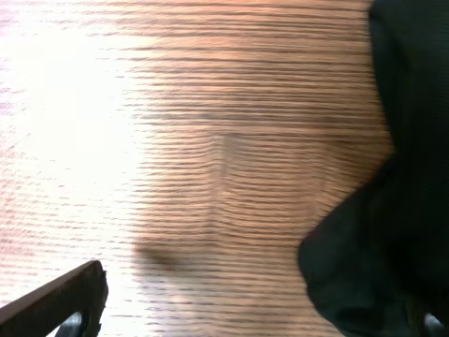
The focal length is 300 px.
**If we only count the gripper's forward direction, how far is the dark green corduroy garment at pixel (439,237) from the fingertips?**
16 mm

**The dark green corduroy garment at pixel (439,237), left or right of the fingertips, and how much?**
right 67 mm

